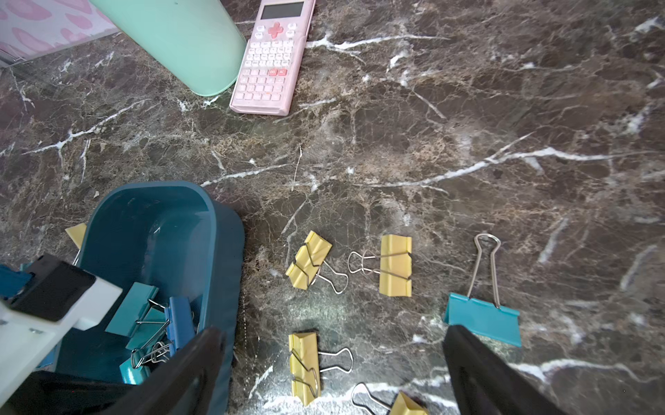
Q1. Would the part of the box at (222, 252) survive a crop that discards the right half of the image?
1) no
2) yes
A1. 2

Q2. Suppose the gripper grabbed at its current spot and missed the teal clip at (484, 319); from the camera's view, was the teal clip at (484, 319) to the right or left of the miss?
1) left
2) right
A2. 2

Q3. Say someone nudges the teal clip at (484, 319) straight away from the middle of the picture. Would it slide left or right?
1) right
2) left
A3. 1

